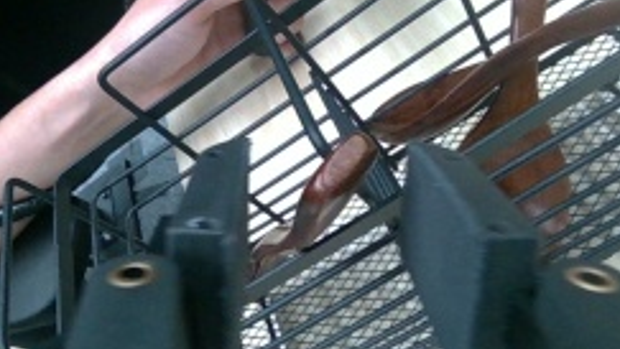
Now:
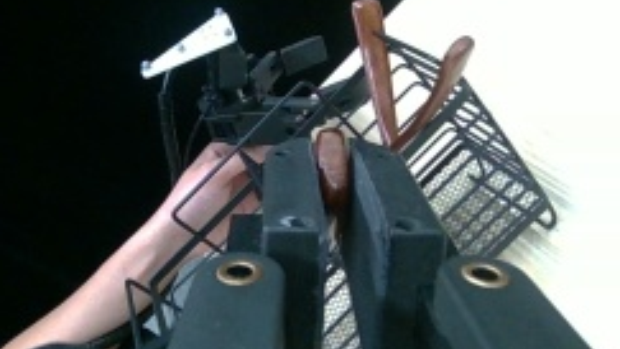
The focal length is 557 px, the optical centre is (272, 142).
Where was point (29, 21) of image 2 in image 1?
out of view
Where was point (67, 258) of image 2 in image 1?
[14, 61]
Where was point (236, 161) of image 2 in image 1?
out of view
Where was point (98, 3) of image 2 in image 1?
out of view
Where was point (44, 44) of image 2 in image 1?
out of view
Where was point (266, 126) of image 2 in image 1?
out of view
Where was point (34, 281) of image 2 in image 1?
out of view
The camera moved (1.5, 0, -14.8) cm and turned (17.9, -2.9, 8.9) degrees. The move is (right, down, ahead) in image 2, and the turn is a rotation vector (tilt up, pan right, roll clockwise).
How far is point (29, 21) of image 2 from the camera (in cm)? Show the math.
Match in image 1: out of view, so can't triangulate
Estimated depth ≈ 99.6 cm
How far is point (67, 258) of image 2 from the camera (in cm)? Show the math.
Match in image 1: (14, 61)
Lens distortion: small
With the camera's turn undone = (14, 61) rotated by (-17.9, 2.9, -8.9) degrees = (48, 274)
Disparity in x = 48 - 67 = -19 px
Pixels from centre = 48 - 272 = -224 px
Depth = (focal length · move right - pixels from centre · move ahead) / disparity = (557 · 1.5 - (-224) · (-14.8)) / (-19) = (835.5 - 3315.2) / (-19) = -2479.7 / (-19) = 130.5 cm
